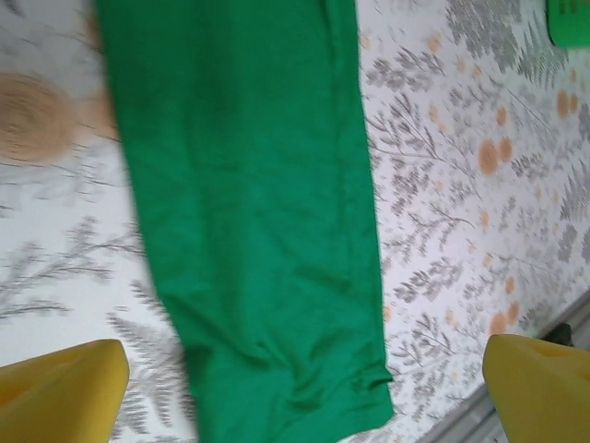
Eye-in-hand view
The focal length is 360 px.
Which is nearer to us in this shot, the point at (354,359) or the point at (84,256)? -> the point at (84,256)
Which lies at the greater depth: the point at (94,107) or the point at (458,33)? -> the point at (458,33)
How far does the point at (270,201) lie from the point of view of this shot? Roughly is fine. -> 23 centimetres
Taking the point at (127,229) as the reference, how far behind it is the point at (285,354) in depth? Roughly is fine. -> 6 centimetres
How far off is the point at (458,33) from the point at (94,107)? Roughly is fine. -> 34 centimetres
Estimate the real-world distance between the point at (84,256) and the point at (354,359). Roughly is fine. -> 20 centimetres
